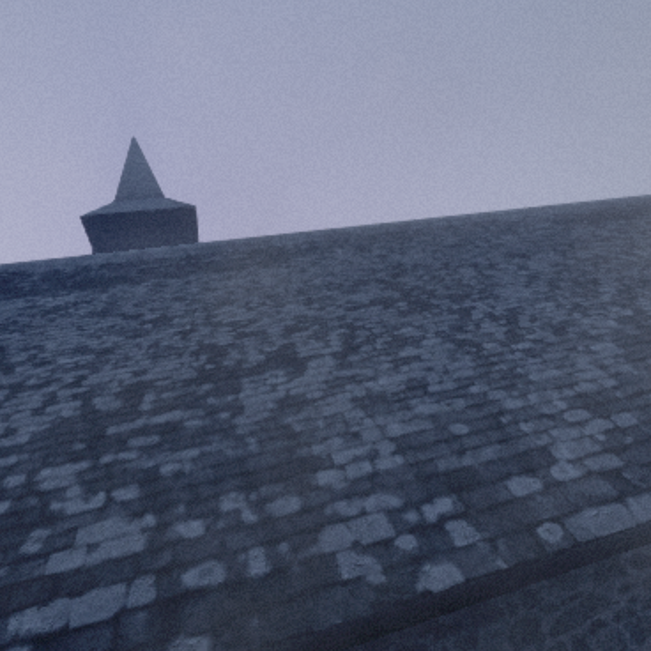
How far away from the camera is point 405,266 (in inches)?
440

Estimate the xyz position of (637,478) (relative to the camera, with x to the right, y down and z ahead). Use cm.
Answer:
(326, 158, 581)

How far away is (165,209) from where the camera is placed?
77.4 feet

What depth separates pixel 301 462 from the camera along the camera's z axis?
6244 mm

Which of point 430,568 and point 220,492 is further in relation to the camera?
point 220,492

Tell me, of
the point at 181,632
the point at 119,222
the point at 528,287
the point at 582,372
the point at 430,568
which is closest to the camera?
the point at 181,632

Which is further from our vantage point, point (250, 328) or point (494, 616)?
point (250, 328)

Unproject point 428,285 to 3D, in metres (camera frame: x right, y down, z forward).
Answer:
(1.92, -0.75, 10.23)

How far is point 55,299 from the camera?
10.6m

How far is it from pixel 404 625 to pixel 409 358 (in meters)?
3.81

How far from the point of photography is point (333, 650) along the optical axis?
4600mm

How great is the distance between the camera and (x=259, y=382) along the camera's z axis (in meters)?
7.65

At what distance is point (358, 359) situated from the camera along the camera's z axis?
26.3 ft

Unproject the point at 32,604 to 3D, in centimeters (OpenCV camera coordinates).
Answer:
(-231, 219, 499)

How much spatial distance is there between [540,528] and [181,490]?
3.49 metres

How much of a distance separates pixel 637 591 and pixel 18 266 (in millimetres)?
11364

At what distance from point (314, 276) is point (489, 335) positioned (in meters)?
3.82

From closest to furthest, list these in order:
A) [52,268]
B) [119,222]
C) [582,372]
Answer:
[582,372]
[52,268]
[119,222]

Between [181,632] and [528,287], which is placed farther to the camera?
[528,287]

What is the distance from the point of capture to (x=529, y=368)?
25.0 ft

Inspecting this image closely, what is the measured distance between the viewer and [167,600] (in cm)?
495

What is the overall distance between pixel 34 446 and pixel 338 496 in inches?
138

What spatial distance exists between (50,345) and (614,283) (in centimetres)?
948
